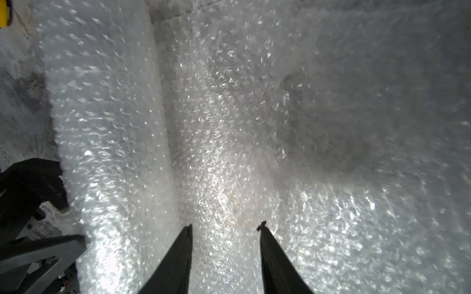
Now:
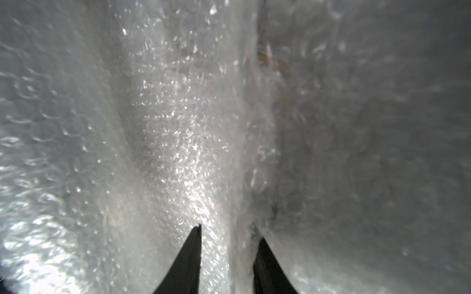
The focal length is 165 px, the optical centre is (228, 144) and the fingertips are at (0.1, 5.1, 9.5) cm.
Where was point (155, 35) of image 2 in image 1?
[203, 70]
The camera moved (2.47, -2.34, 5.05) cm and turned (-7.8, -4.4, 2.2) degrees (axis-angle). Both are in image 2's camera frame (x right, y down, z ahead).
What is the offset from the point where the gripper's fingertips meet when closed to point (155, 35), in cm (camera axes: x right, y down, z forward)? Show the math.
Same point in image 1: (203, 70)
Lens distortion: small
Without the rotation = (203, 70) rotated by (7.8, 4.4, -2.2) degrees = (211, 43)
Shift in x = 211 - 155 = 56 px
Pixels from centre = 211 - 228 = -17 px
Depth = (focal length × move right - pixels from centre × move ahead) / shift = (165 × 2.47 - (-17) × 5.05) / 56 = (407.55 - (-85.85)) / 56 = 493.4 / 56 = 8.8 cm
Right of the camera ≈ -3.9 cm
Down from the camera ≈ -5.4 cm
Offset = (right, down, depth) - fingertips = (-3.9, -5.4, 8.8) - (0.1, 5.1, 9.5) = (-4.0, -10.5, -0.7) cm
Between the fingers? no
